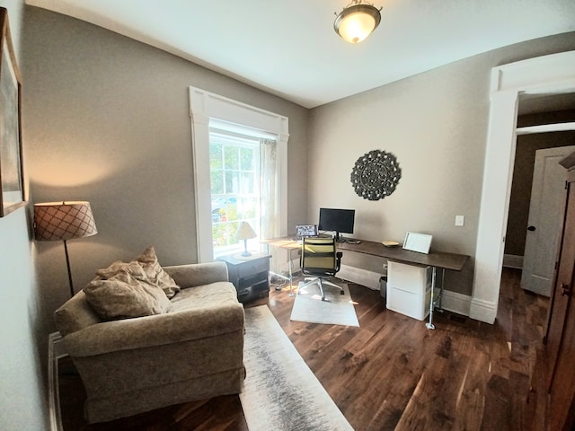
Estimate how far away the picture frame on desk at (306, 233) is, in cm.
350.6
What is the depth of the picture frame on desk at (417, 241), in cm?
281.8
